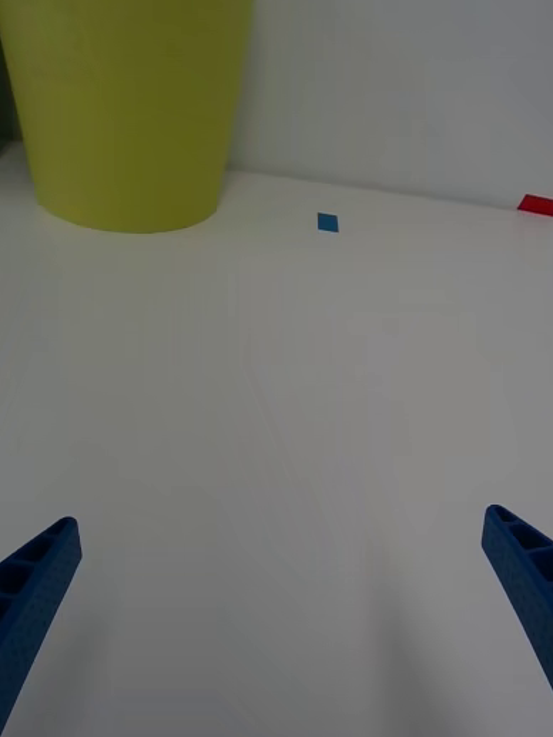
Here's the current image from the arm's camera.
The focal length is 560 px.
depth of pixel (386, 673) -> about 19.7 centimetres
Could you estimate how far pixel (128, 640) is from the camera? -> about 19.6 centimetres
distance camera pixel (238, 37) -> about 39.4 centimetres
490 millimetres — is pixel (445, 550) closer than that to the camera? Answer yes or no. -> yes
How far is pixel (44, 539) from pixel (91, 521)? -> about 9.9 centimetres
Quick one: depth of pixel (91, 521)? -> about 23.3 centimetres
